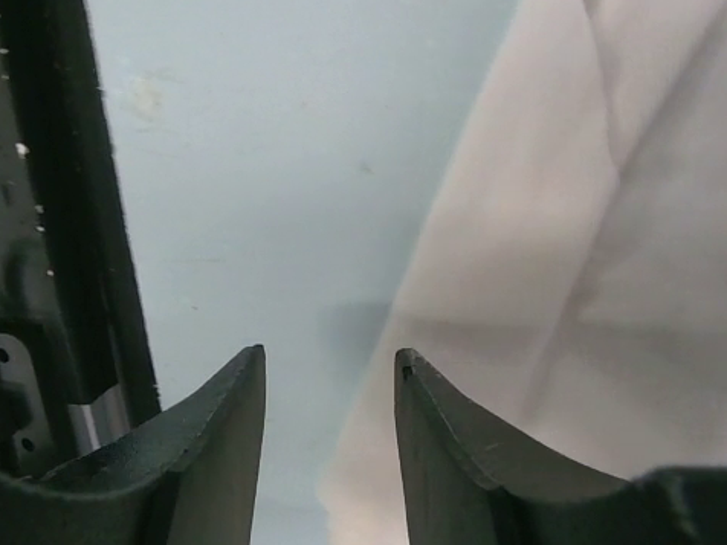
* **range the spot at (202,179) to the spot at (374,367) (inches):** 3.1
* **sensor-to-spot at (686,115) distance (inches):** 5.6
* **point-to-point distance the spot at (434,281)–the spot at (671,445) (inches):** 3.1
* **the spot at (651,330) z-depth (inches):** 6.2
